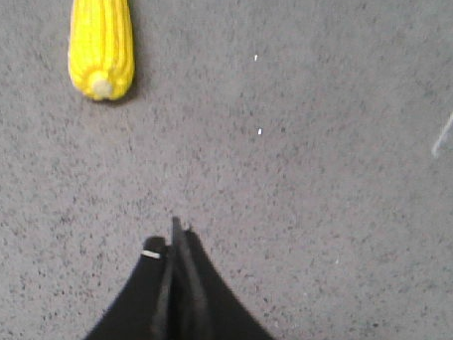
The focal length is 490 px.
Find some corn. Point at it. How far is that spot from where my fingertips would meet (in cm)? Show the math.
Where the fingertips would meet: pixel (177, 272), depth ≈ 11.7 cm
Corn: pixel (100, 41), depth ≈ 36.3 cm
Ahead = object depth - fingertip depth = 36.3 - 11.7 = 24.6 cm
Right of the fingertips ≈ -5.0 cm
Down from the fingertips ≈ -10.4 cm
Distance = √(ahead² + right² + down²) = √(24.6² + (-5.0)² + (-10.4)²) = 27.2 cm
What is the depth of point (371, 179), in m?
0.33
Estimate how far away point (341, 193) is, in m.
0.33
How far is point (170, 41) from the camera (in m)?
0.43
